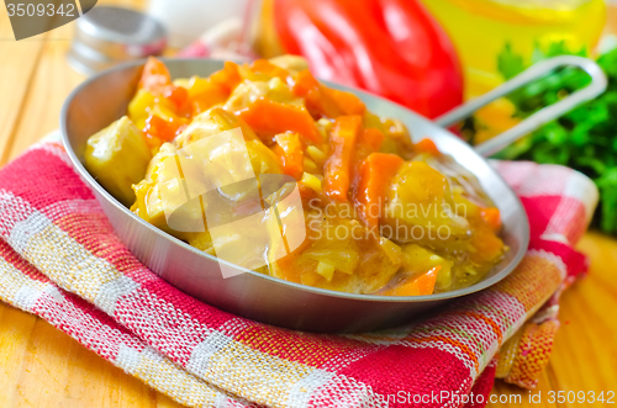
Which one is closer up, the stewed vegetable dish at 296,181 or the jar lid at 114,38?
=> the stewed vegetable dish
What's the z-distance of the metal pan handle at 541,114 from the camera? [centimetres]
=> 41.7 centimetres
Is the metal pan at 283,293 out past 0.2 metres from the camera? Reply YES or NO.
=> YES
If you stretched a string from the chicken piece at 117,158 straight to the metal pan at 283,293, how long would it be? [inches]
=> 3.3 inches
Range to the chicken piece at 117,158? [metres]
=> 0.326 metres
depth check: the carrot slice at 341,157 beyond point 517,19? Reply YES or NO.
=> NO
